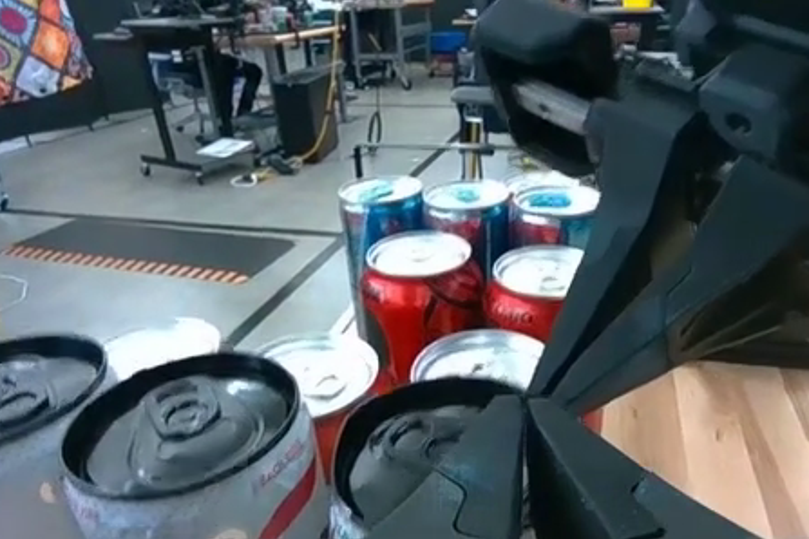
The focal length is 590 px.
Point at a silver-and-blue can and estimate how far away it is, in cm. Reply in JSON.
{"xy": [467, 205], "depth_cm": 34.1}
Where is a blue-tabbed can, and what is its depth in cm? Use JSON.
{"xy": [556, 208], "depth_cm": 33.0}
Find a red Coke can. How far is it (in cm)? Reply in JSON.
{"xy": [422, 293], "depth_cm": 28.5}
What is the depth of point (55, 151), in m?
4.643
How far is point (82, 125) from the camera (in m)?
5.118
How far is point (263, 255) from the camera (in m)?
2.846
